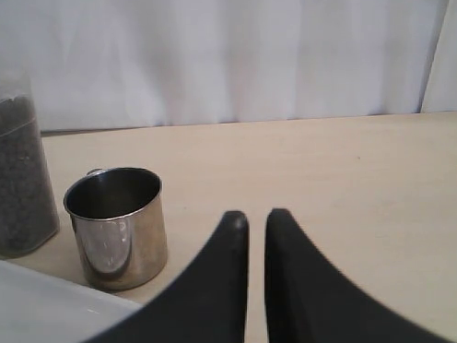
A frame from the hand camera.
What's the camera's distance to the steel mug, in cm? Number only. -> 44.2
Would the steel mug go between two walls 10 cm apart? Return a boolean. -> True
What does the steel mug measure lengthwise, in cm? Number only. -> 10.9
